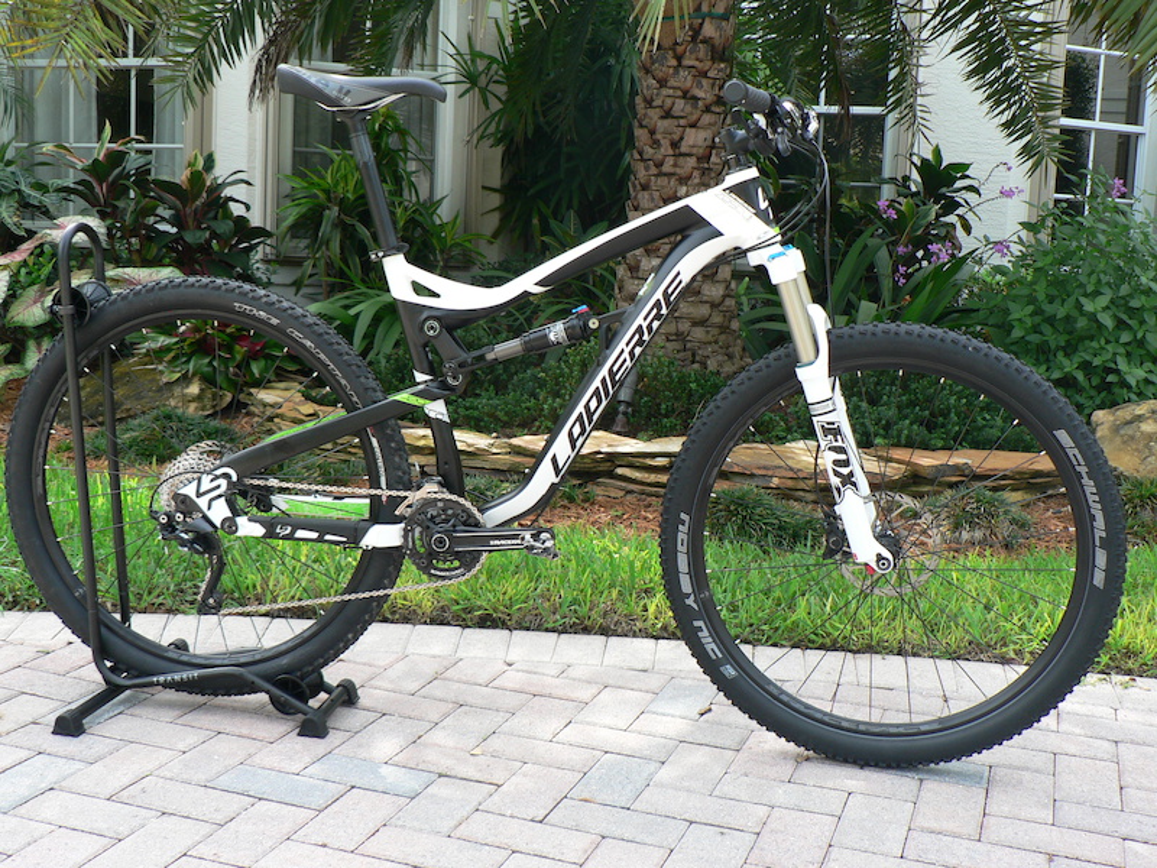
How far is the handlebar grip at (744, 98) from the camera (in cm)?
200.6
